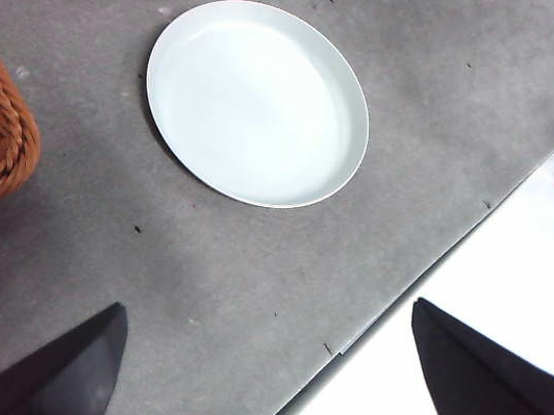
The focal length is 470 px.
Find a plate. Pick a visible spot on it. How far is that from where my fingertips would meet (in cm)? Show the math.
Where the fingertips would meet: pixel (275, 313), depth ~ 12.3 cm
Plate: pixel (257, 101), depth ~ 39.3 cm
Forward = object depth - fingertip depth = 39.3 - 12.3 = 27.0 cm
Right of the fingertips ~ -1.2 cm
Down from the fingertips ~ -11.2 cm
Straight-line distance = sqrt(forward**2 + right**2 + down**2) = sqrt(27.0**2 + (-1.2)**2 + (-11.2)**2) = 29.3 cm
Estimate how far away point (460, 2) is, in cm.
54.7
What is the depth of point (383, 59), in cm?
46.9
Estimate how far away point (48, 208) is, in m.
0.308
